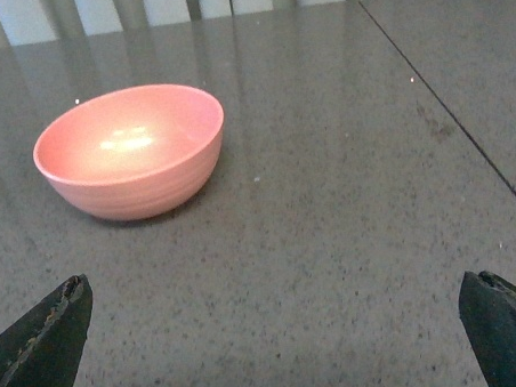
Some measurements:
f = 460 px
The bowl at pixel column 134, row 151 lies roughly 0.29m from the fingertips.
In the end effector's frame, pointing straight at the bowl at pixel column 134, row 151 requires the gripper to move down.
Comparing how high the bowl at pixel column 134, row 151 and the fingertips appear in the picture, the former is higher.
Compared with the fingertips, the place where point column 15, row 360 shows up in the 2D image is lower.
